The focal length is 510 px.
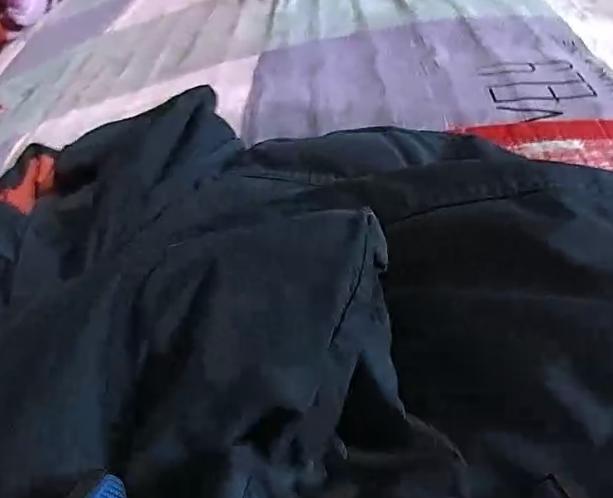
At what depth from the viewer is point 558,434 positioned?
0.116 m

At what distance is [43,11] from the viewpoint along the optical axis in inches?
47.00

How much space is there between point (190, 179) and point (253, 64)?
10.06 inches

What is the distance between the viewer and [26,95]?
2.387 feet

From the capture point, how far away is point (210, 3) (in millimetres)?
729

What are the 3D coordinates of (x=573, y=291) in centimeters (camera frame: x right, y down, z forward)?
(8.2, 1.1, 14.2)

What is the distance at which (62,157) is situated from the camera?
393 millimetres

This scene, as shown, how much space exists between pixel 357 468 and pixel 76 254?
242 mm

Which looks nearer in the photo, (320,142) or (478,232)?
(478,232)

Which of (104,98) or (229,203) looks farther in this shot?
(104,98)

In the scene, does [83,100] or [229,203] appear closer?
[229,203]

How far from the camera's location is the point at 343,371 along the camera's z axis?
0.127m

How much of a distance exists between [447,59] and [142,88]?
337 millimetres

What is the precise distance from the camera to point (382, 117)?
374 mm

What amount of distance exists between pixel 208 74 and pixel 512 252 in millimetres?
444

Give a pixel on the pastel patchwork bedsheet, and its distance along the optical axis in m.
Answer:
(347, 18), 0.539 m

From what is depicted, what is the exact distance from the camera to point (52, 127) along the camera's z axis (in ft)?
1.876

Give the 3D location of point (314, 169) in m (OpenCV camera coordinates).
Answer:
(0.004, -0.044, 0.281)
